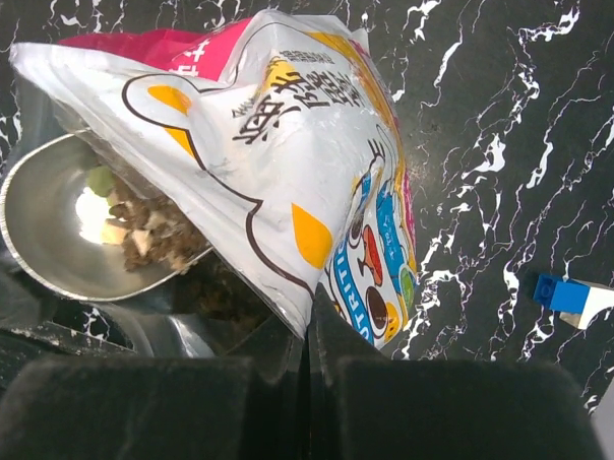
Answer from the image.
the surface at (560, 54) depth:
40.8 centimeters
the surface at (315, 179) depth:
13.2 centimeters
the surface at (180, 15) depth:
38.9 centimeters
the surface at (212, 244) depth:
10.9 centimeters
the surface at (576, 20) depth:
40.3 centimeters
